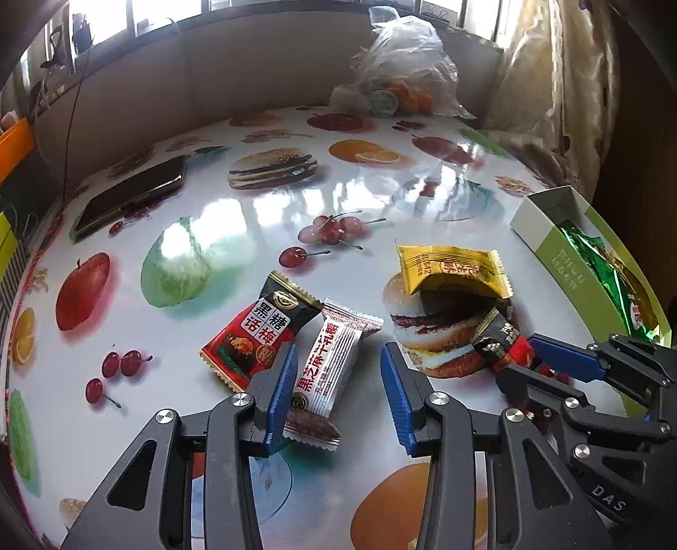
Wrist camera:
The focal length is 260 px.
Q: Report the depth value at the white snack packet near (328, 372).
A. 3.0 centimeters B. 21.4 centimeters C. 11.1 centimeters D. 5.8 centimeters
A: C
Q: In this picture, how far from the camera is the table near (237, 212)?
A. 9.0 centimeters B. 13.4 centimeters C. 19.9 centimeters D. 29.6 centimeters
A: C
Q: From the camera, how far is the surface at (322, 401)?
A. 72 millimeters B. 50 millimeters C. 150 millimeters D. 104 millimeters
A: D
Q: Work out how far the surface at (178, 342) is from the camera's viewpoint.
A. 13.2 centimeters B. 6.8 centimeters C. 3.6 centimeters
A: A
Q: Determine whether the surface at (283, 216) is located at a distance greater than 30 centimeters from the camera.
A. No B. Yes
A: A
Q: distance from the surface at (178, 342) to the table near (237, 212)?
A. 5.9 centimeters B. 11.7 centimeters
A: B
